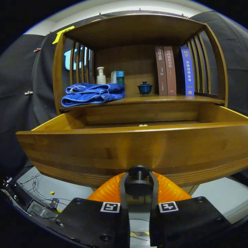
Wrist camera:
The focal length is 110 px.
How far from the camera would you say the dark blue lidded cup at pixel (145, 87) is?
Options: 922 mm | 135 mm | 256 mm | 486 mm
486 mm
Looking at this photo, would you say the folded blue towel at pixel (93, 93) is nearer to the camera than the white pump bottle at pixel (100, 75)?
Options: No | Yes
Yes
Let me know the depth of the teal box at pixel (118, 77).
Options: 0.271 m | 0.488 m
0.488 m
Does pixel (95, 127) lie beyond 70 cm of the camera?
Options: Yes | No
No
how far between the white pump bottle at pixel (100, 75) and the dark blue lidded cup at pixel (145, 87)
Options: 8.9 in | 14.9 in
8.9 in
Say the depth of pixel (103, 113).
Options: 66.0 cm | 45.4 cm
45.4 cm
